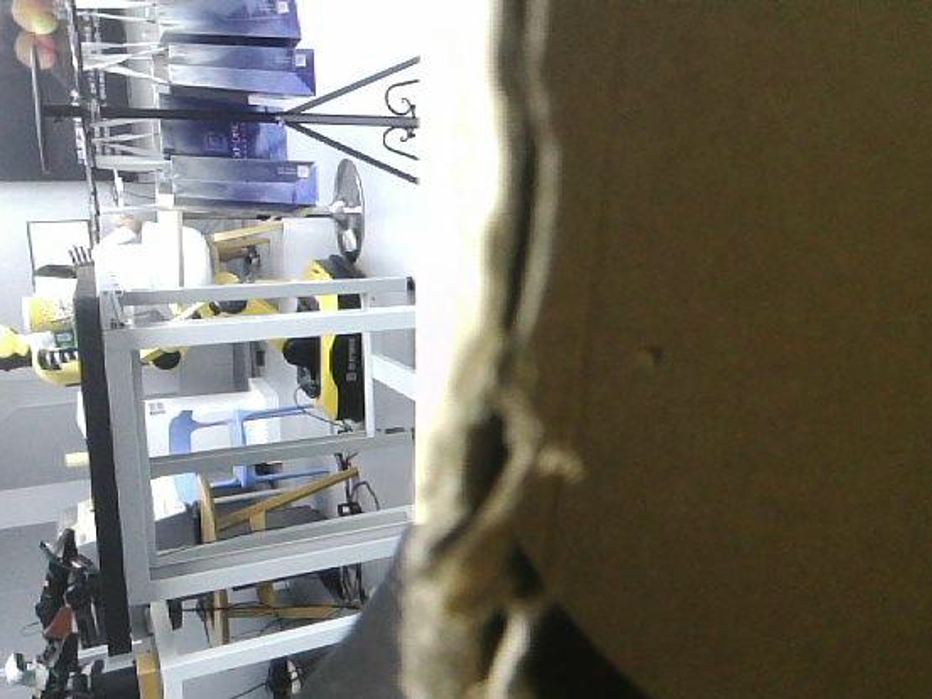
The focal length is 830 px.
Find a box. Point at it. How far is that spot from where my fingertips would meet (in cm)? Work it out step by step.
Where the fingertips would meet: pixel (462, 582), depth ≈ 12.0 cm
Box: pixel (238, 68), depth ≈ 207.0 cm
Ahead = object depth - fingertip depth = 207.0 - 12.0 = 195.0 cm
Right of the fingertips ≈ -52.5 cm
Down from the fingertips ≈ -75.9 cm
Straight-line distance = √(ahead² + right² + down²) = √(195.0² + (-52.5)² + (-75.9)²) = 215.7 cm
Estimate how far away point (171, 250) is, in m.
3.152
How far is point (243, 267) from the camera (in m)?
5.223
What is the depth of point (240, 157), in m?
2.213
